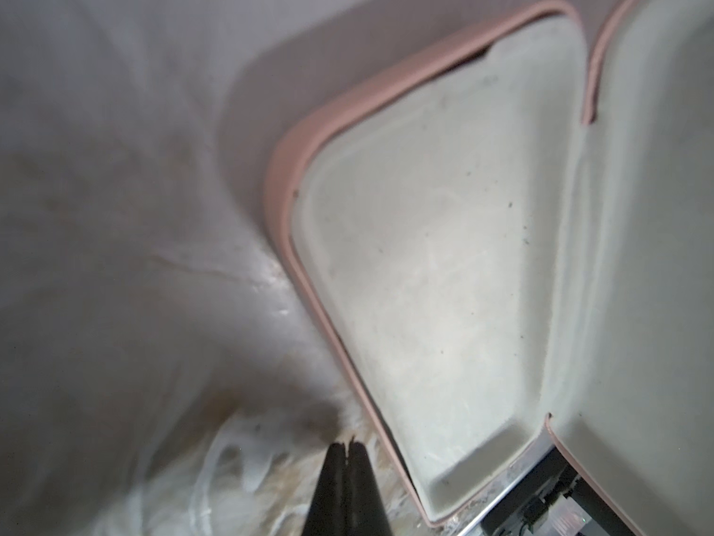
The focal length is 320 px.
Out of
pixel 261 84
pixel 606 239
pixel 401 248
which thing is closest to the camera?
pixel 261 84

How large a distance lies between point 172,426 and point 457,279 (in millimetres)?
76

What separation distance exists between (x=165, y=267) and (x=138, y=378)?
2.2cm

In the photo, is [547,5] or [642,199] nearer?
[547,5]

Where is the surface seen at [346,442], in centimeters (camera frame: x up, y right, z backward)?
(-5.3, -0.4, -10.2)

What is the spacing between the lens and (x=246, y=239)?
5.9cm

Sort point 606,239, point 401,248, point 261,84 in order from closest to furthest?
point 261,84 < point 401,248 < point 606,239

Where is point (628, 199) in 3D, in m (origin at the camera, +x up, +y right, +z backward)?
(0.018, 0.076, -0.092)

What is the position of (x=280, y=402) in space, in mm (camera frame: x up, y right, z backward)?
(-32, -20, -80)

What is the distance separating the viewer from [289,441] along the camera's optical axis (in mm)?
88

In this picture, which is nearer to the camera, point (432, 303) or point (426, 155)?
point (426, 155)

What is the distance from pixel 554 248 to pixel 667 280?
0.094 feet

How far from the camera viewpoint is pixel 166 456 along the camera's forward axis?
2.73 inches

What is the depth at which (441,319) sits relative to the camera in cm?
9.1

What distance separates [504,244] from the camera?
0.087 meters

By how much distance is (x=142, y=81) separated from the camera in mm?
43

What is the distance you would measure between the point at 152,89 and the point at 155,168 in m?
0.010

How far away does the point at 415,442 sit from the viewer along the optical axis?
0.117 meters

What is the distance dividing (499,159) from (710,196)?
0.049 metres

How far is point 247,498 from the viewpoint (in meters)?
0.089

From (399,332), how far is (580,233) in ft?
0.209

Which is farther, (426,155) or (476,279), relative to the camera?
(476,279)

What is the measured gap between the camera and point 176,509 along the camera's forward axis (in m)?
0.077
